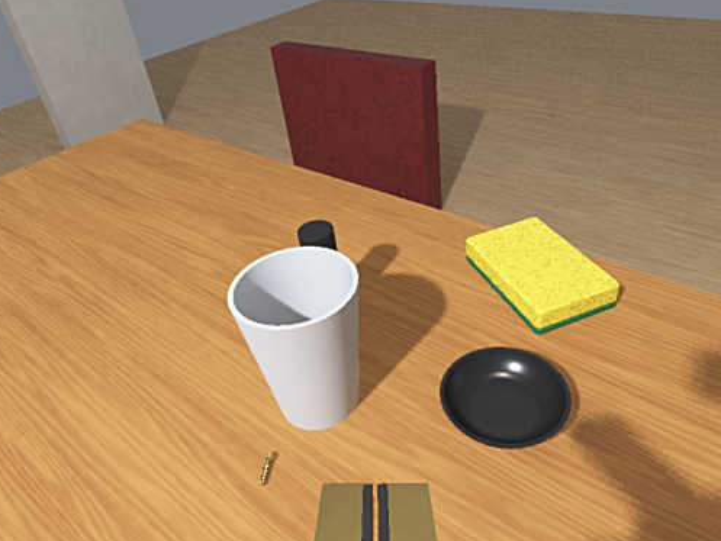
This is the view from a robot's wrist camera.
How much farther the bowl at 505,398 is than the cup at 309,350 from the camera: 5.4 cm.
Of the bolt at 266,466 and the sponge at 541,274, the shallower in depth is the bolt.
The distance between the lens and point 96,511 is 36.2 cm.
Of point 112,160 and point 125,361, the one sitting further away is point 112,160.
Measured from the camera, point 586,533 is 31.3 cm away.
In camera coordinates, point 425,473 has a depth of 35.4 cm.
The camera is separated from point 51,392 by 45.0 cm.
